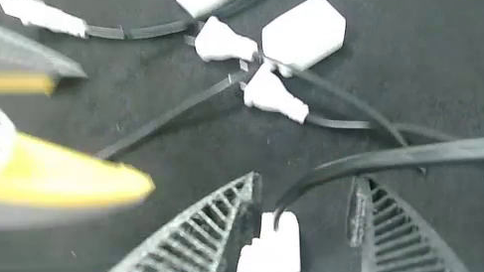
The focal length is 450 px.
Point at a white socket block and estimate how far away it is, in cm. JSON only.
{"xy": [309, 31], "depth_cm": 27.7}
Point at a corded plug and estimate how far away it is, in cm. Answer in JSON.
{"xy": [266, 94], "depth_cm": 27.0}
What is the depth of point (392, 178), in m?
0.26
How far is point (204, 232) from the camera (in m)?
0.10
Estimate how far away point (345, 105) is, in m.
0.28
